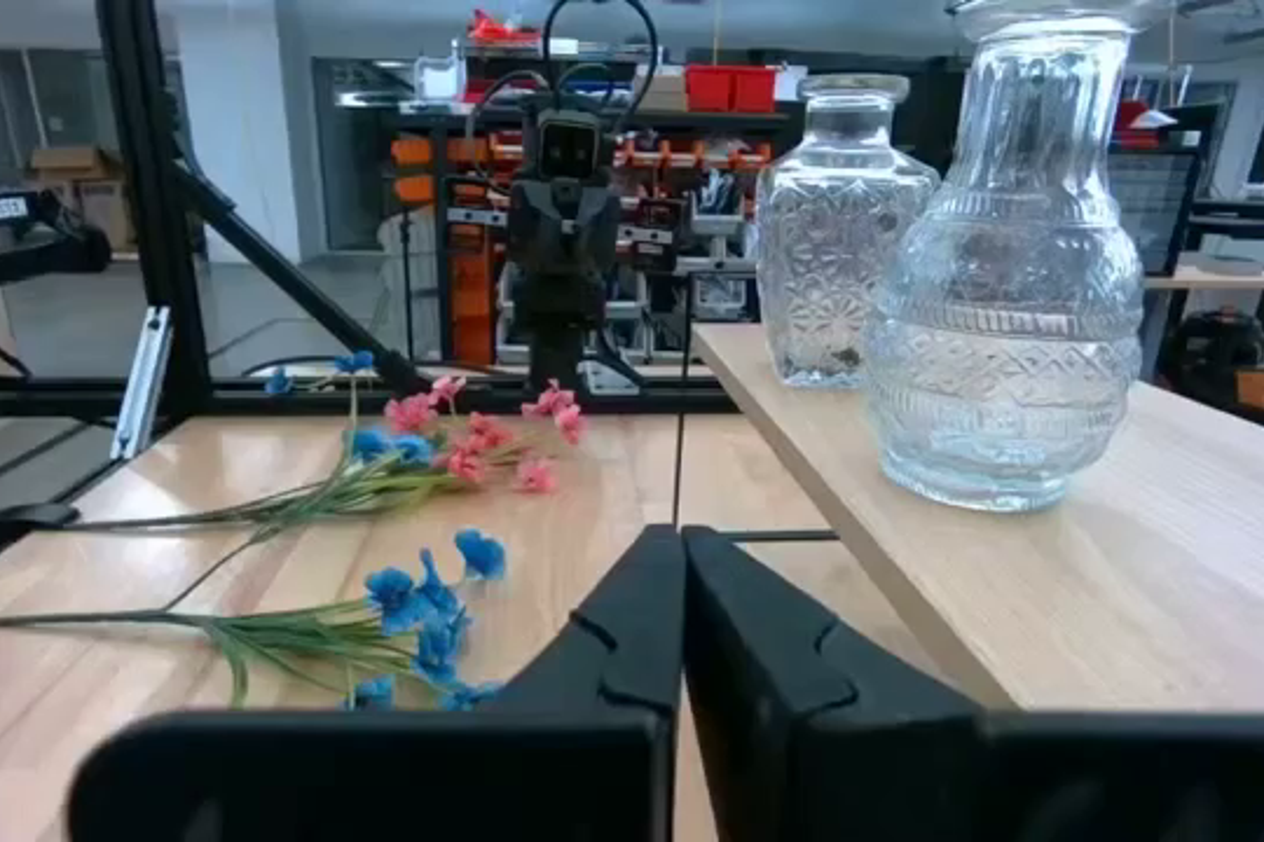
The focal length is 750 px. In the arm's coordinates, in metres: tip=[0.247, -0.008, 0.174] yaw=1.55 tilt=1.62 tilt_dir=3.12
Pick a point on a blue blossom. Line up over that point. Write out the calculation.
Blue blossom: at (396, 597)
Where the gripper would land: below the picture
Error right in the picture ≈ -0.110 m
Error up in the picture ≈ 0.230 m
Picture right, in the arm's axes = (cos(yaw), sin(yaw)) = (cos(1.55), sin(1.55)) = (0.021, 1.000)
Picture up, in the arm's axes = (-sin(yaw), cos(yaw)) = (-1.000, 0.021)
Move = error right * picture right + error up * picture up = -0.110 * (0.021, 1.000) + 0.230 * (-1.000, 0.021) = (-0.232, -0.105) m
New position = tip + move = (0.247, -0.008) + (-0.232, -0.105) = (0.015, -0.113) m
Distance to move = sqrt((-0.232)^2 + (-0.105)^2) = 0.255 m
Lined up already (within 0.02 m)? 0.255 >= 0.02, so no
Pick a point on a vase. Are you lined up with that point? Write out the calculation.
Vase: at (843, 190)
Where the gripper would land: below the picture
Error right in the picture ≈ 0.087 m
Error up in the picture ≈ 0.215 m
Picture right, in the arm's axes = (cos(yaw), sin(yaw)) = (cos(1.55), sin(1.55)) = (0.021, 1.000)
Picture up, in the arm's axes = (-sin(yaw), cos(yaw)) = (-1.000, 0.021)
Move = error right * picture right + error up * picture up = 0.087 * (0.021, 1.000) + 0.215 * (-1.000, 0.021) = (-0.213, 0.092) m
New position = tip + move = (0.247, -0.008) + (-0.213, 0.092) = (0.034, 0.084) m
Distance to move = sqrt((-0.213)^2 + 0.092^2) = 0.232 m
Lined up (within 0.02 m)? 0.232 >= 0.02, so no
